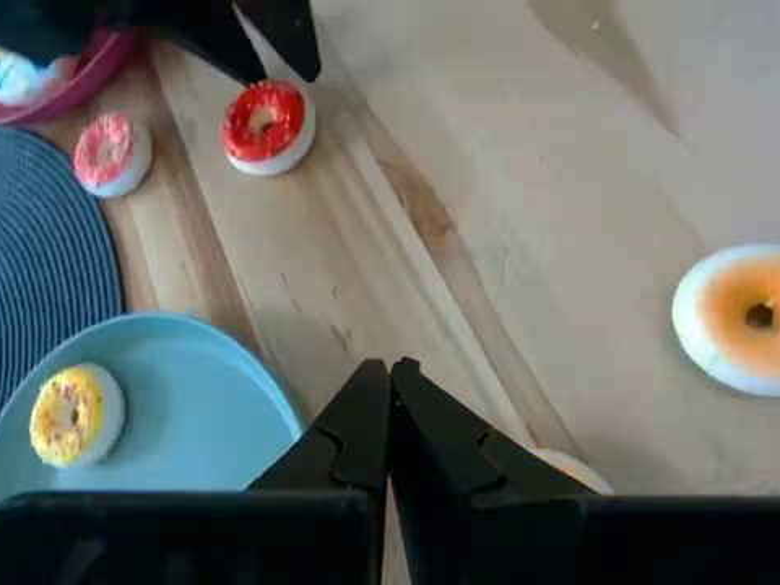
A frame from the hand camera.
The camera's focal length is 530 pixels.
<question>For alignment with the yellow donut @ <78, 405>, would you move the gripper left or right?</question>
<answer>left</answer>
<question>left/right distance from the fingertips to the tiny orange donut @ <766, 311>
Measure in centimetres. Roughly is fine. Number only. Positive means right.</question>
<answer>+12</answer>
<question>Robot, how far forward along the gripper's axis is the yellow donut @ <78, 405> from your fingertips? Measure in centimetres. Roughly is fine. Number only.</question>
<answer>12</answer>
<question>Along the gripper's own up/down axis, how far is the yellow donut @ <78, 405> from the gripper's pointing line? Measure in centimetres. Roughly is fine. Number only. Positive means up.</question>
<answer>-8</answer>
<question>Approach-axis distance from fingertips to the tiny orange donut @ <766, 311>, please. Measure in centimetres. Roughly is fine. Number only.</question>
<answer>6</answer>
